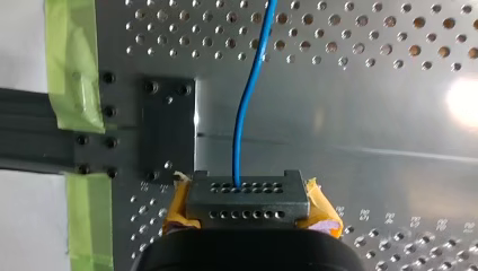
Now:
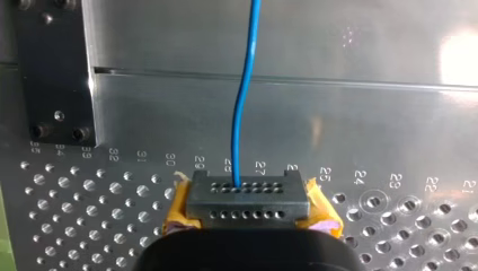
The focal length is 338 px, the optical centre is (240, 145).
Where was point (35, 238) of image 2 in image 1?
[133, 256]
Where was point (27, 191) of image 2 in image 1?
[132, 219]
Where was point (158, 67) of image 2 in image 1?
[245, 134]
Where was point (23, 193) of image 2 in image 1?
[129, 220]
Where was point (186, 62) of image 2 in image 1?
[265, 131]
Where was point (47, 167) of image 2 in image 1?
[152, 201]
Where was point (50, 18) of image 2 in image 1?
[171, 100]
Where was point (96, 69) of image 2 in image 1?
[199, 134]
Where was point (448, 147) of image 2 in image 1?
[453, 198]
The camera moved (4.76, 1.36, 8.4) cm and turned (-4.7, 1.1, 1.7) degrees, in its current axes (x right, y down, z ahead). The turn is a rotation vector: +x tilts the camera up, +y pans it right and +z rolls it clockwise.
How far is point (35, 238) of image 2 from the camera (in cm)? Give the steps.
Same point in image 1: (133, 256)
Lens distortion: small
Corrected for the turn = (133, 256) rotated by (4.7, -1.1, -1.7) degrees = (131, 230)
Disparity in x = 131 - 35 = 96 px
Pixels from centre = 131 - 240 = -109 px
Depth = (focal length * move right - pixels from centre * move ahead) / disparity = (338 * 4.76 - (-109) * 8.4) / 96 = (1608.88 - (-915.6)) / 96 = 2524.48 / 96 = 26.3 cm
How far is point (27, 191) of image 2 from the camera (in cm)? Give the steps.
Same point in image 1: (132, 219)
Lens distortion: small
Corrected for the turn = (132, 219) rotated by (4.7, -1.1, -1.7) degrees = (128, 194)
Disparity in x = 128 - 27 = 101 px
Pixels from centre = 128 - 240 = -112 px
Depth = (focal length * move right - pixels from centre * move ahead) / disparity = (338 * 4.76 - (-112) * 8.4) / 101 = (1608.88 - (-940.8)) / 101 = 2549.68 / 101 = 25.2 cm
